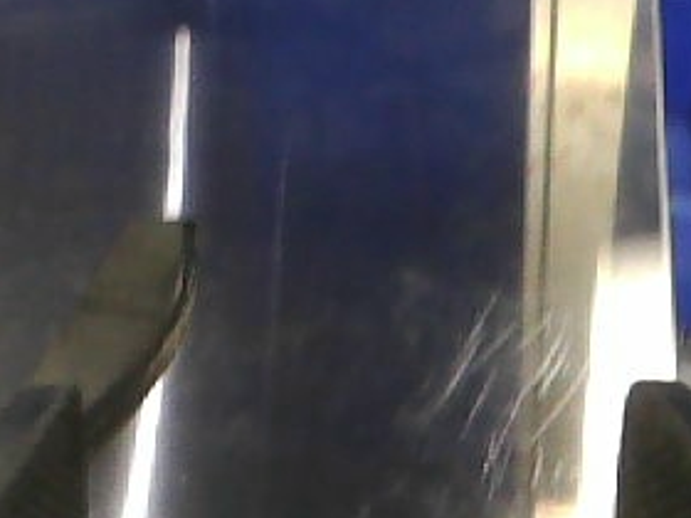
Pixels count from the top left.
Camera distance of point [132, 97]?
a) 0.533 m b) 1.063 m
a) 0.533 m

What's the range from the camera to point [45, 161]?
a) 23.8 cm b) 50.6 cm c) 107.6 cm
b) 50.6 cm

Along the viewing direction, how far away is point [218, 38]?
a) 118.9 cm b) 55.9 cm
b) 55.9 cm

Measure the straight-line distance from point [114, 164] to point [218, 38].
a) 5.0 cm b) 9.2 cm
b) 9.2 cm

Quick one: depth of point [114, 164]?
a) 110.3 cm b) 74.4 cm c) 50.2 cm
c) 50.2 cm

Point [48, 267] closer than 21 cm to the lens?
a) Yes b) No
b) No

